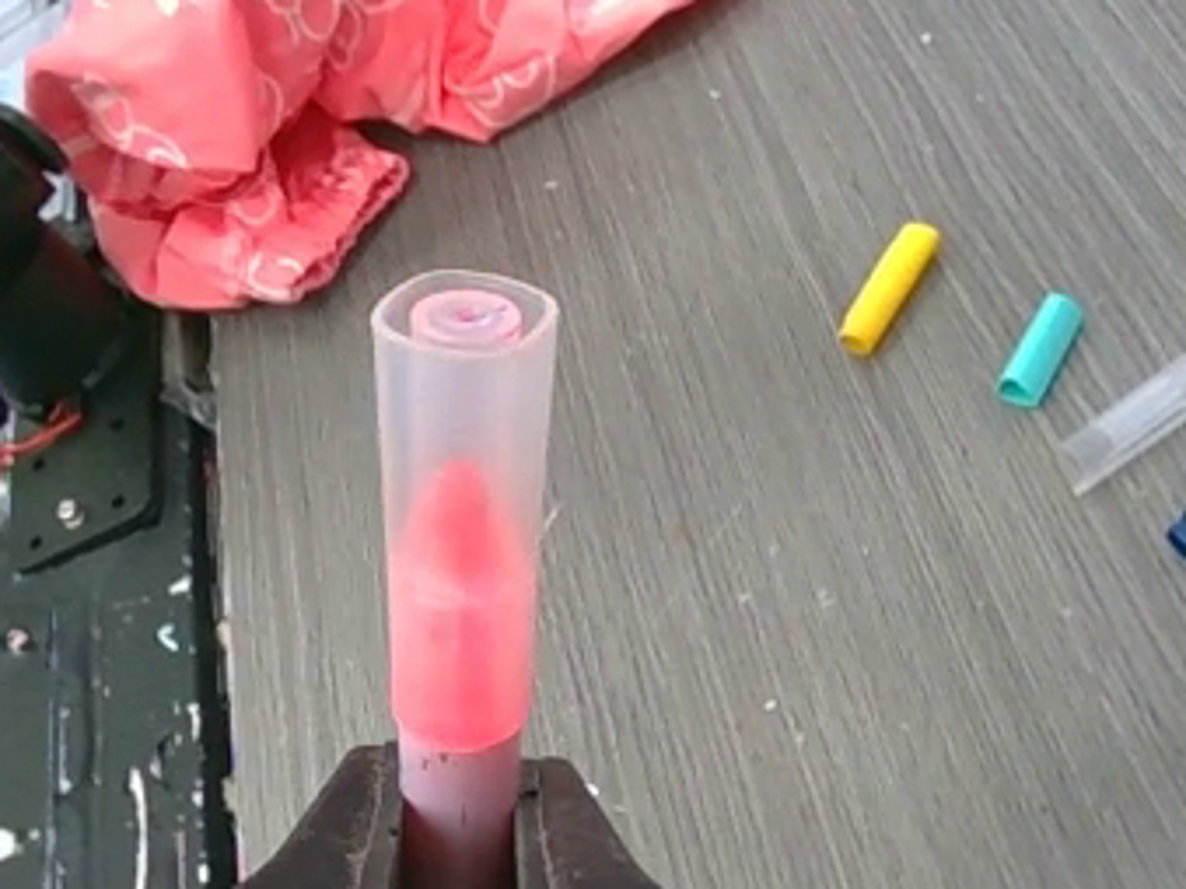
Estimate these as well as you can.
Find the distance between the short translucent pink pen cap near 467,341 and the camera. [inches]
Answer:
around 3.8 in
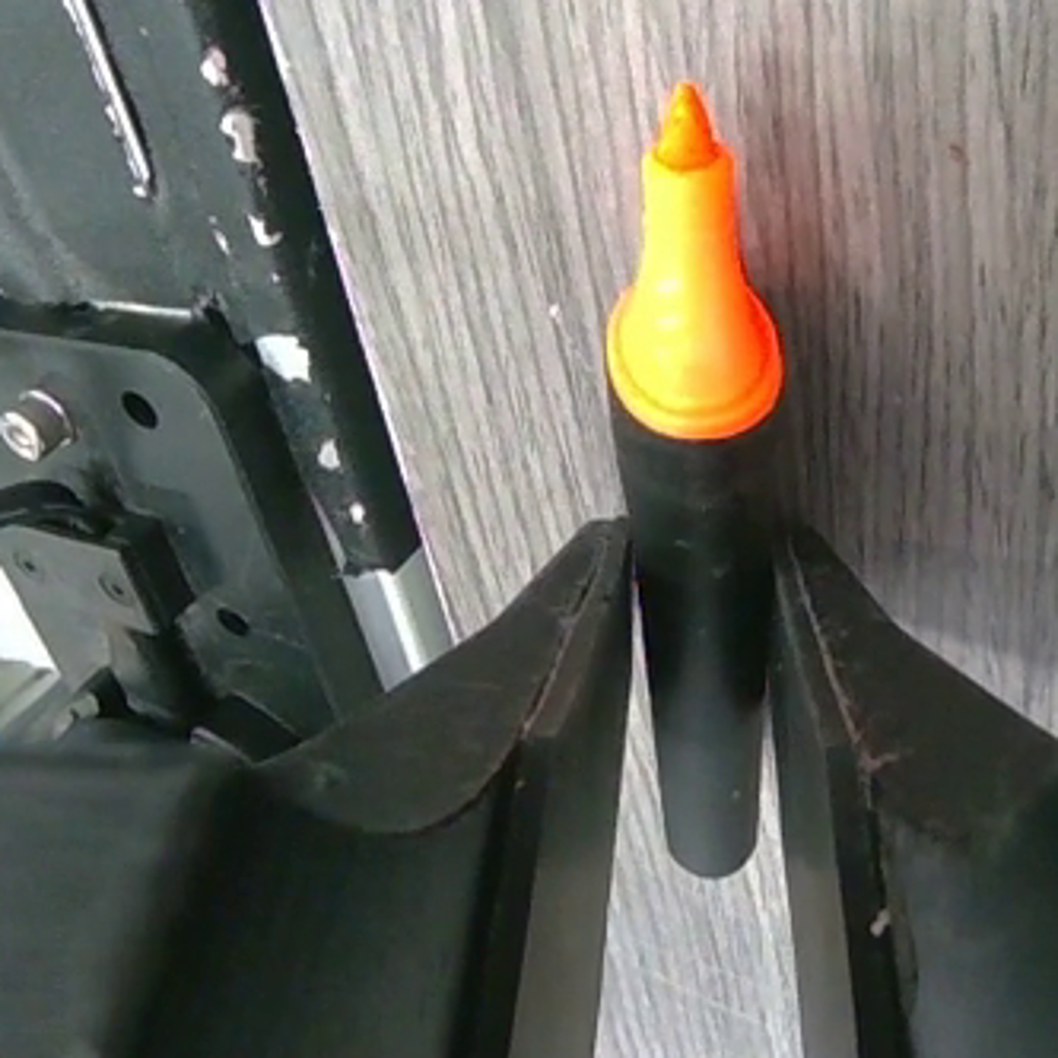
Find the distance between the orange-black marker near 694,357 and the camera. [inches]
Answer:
around 4.3 in
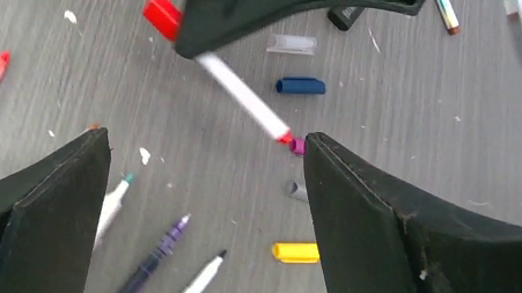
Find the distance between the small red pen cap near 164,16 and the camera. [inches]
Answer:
around 9.6 in
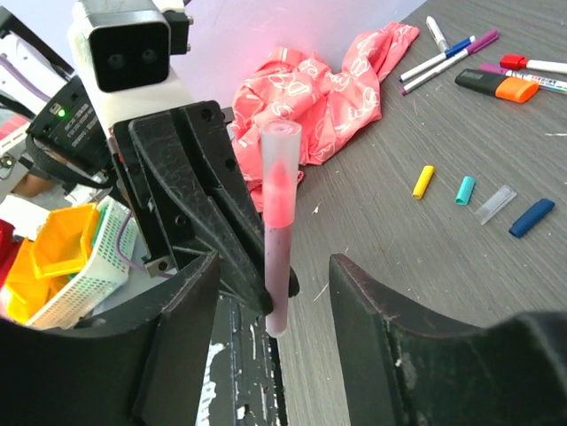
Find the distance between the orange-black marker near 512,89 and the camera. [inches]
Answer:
around 15.3 in
